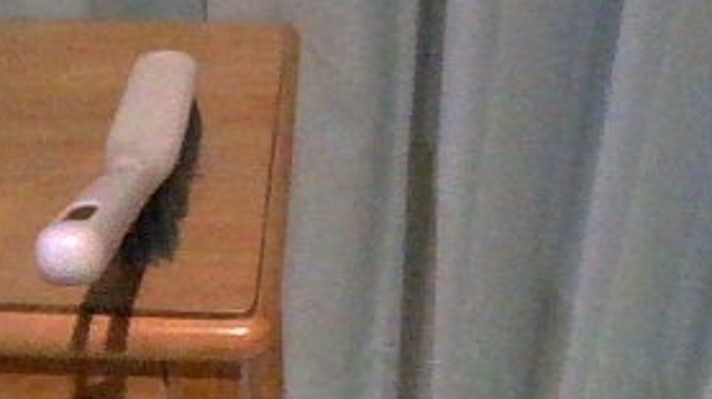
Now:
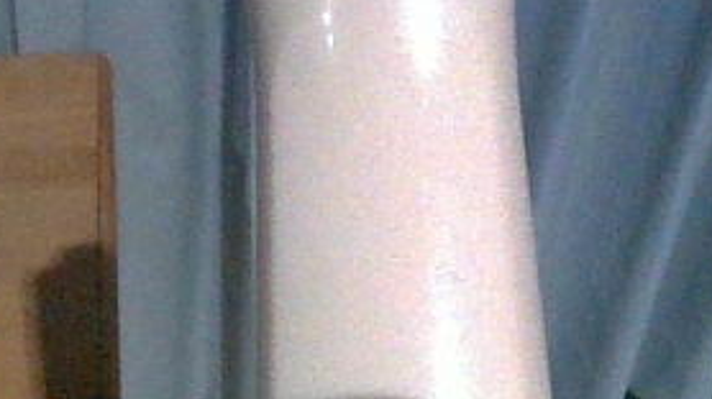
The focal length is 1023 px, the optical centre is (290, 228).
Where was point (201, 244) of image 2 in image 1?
[383, 242]
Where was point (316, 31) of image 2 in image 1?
moved
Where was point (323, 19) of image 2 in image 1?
moved
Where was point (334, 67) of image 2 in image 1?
moved
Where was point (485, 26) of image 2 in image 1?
moved
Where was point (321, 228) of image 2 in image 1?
moved
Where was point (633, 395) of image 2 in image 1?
out of view
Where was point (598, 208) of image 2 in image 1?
out of view
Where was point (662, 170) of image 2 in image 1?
out of view
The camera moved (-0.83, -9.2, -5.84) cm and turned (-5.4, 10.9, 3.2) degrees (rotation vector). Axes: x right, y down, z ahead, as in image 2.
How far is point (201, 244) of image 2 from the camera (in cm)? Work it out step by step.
Match in image 1: (383, 242)
Lens distortion: small
Corrected for the turn = (383, 242) rotated by (5.4, -10.9, -3.2) degrees = (186, 145)
Shift in y = 145 − 244 = -99 px
Pixels from centre = 145 − 228 = -83 px
Depth = (focal length × move down − pixels from centre × move ahead) ÷ shift = (1023 × (-9.2) − (-83) × (-5.84)) ÷ (-99) = (-9411.6 − 484.72) ÷ (-99) = -9896.32 ÷ (-99) = 100.0 cm
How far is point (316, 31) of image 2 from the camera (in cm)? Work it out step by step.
Match in image 1: it moved, so can't triangulate
Estimated depth ≈ 8.8 cm
